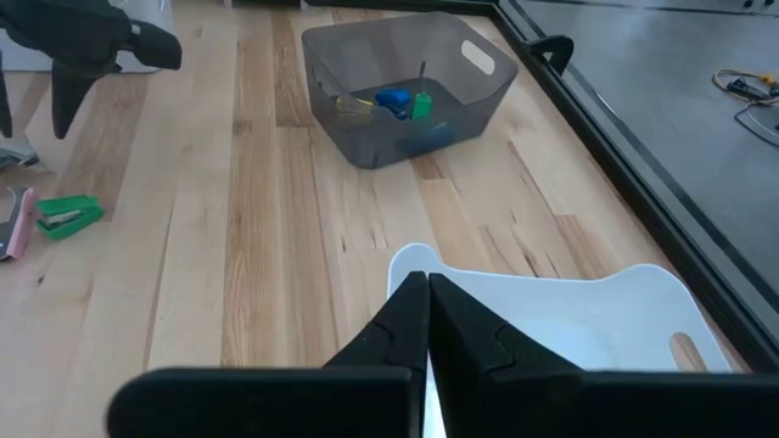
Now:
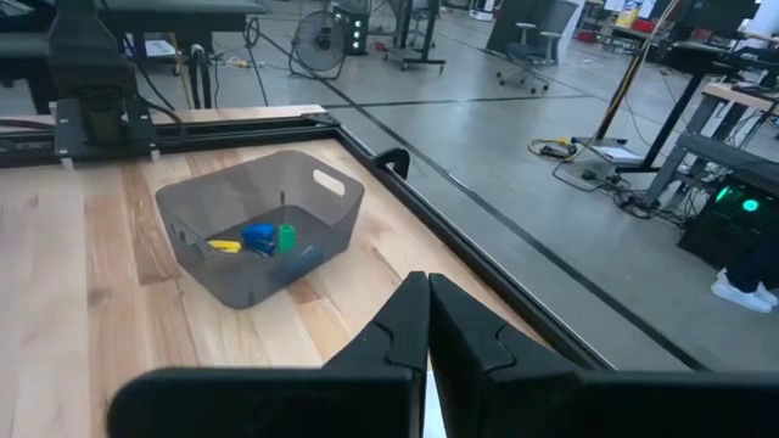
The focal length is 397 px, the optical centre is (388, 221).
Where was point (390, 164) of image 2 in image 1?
[547, 54]
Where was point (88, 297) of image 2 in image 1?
[233, 126]
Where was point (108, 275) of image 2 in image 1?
[251, 110]
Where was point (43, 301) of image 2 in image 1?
[198, 121]
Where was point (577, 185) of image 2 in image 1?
[765, 137]
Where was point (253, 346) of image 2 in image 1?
[370, 207]
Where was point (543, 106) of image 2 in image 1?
[753, 27]
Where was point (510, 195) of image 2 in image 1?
[667, 132]
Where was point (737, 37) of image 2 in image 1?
out of view
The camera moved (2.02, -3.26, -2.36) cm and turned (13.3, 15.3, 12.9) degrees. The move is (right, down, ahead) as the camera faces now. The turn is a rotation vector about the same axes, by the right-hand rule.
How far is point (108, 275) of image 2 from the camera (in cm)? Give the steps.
Match in image 1: (251, 110)
Lens distortion: small
Corrected for the turn = (251, 110) rotated by (-13.3, -15.3, -12.9) degrees = (110, 245)
Disparity in y = 245 - 275 = -30 px
Pixels from centre = 245 - 221 = 24 px
Depth = (focal length * move down - pixels from centre * move ahead) / disparity = (397 * (-3.26) - 24 * (-2.36)) / (-30) = (-1294.22 - (-56.64)) / (-30) = -1237.58 / (-30) = 41.3 cm
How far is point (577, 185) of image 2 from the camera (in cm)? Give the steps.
Match in image 1: (765, 137)
Lens distortion: small
Corrected for the turn = (765, 137) rotated by (-13.3, -15.3, -12.9) degrees = (580, 182)
Disparity in x = 580 - 577 = 3 px, too small to triangulate
Estimated depth: about 295.8 cm
